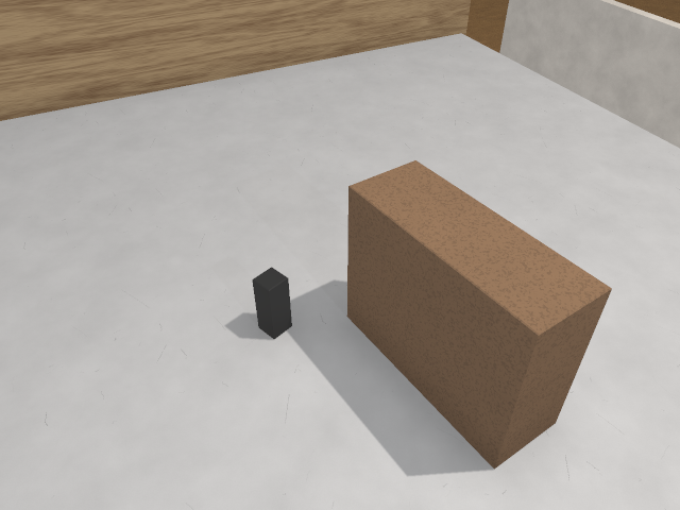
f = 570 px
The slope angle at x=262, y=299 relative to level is 90°.
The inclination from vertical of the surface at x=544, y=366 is 0°.
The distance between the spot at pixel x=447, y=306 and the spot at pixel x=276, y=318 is 18.0 centimetres.
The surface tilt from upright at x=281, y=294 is 0°.
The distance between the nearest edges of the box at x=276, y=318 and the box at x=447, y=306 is 5.5 centimetres.
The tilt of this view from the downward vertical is 50°.
